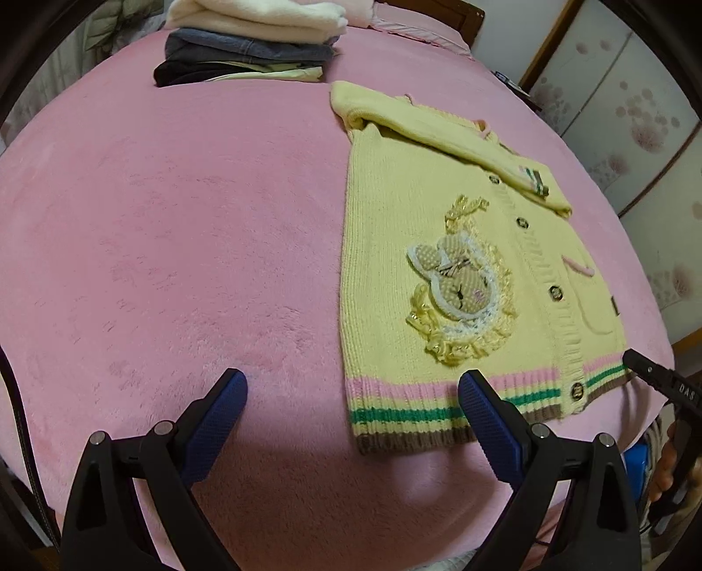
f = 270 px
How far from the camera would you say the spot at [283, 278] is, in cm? It's roughly 13.0 cm from the lens.
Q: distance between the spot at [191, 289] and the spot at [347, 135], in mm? My estimate is 183 mm.
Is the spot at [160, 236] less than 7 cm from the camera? no
